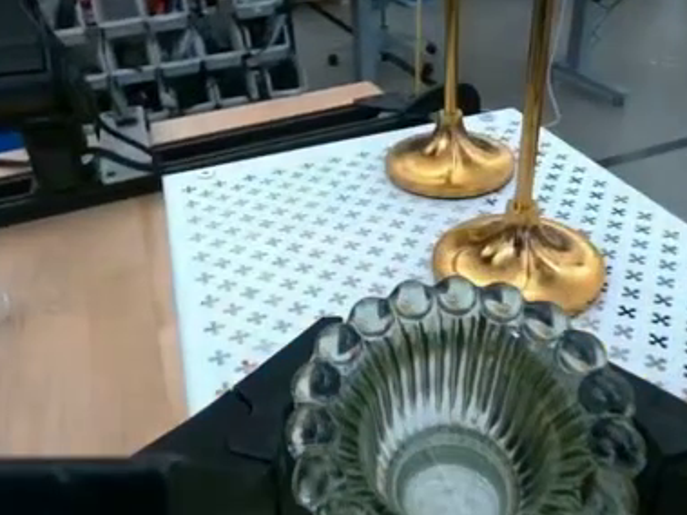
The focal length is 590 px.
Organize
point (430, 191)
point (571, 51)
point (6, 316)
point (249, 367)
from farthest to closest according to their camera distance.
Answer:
point (571, 51)
point (6, 316)
point (430, 191)
point (249, 367)

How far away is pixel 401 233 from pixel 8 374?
30.7cm

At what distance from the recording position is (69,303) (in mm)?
462

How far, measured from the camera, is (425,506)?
69 millimetres

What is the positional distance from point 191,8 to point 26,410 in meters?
1.940

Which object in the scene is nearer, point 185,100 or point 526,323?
point 526,323

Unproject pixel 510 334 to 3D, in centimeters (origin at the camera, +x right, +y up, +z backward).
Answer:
(2.1, -1.0, -7.3)

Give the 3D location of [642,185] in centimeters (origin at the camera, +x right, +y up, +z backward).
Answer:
(113.6, 27.2, -215.6)

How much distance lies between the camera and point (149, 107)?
216.5cm

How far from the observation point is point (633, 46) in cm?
335.5

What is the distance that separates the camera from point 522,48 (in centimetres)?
330.7

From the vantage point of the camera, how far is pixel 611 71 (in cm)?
306.7

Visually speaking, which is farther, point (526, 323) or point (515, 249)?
point (515, 249)

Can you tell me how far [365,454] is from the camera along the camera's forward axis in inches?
2.79

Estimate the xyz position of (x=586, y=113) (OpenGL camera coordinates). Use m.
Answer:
(1.142, 0.676, -2.668)

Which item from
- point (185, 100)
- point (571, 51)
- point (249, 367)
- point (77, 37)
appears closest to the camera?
point (249, 367)

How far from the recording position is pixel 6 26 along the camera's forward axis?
0.483m

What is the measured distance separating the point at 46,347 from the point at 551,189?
14.12 inches

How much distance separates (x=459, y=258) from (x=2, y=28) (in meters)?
0.457

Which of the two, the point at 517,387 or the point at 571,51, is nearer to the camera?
the point at 517,387

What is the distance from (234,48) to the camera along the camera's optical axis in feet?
7.059

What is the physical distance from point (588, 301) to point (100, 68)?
7.154 ft

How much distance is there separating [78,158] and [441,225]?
0.433 metres
